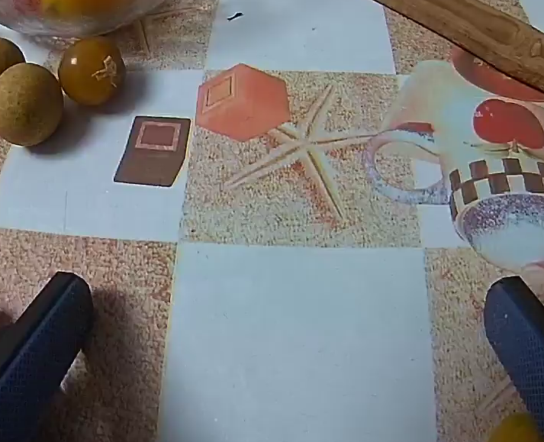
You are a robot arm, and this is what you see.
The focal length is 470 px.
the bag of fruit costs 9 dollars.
Input: Can you tell how far the point at x=91, y=70 is from the camera?
Output: Approximately 0.133m.
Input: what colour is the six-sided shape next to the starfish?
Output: orange-red
Input: Find the real distance, not the image one, between the table at x=297, y=355 and pixel x=84, y=1.
Output: Approximately 0.125m.
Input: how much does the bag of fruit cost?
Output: it costs 9 dollars.
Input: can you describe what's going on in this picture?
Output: two dark gripper fingers reach in from the sides over a table covered with a checkered, printed cloth. there are some round fruits and part of a clear bowl at the top left, and a wooden object at the top right. the cloth has pictures on it, including a starfish and a mug-like shape.
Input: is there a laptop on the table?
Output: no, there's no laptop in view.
Input: Please report the distance between the lens and the table at x=297, y=355.
Output: Approximately 0.111m.
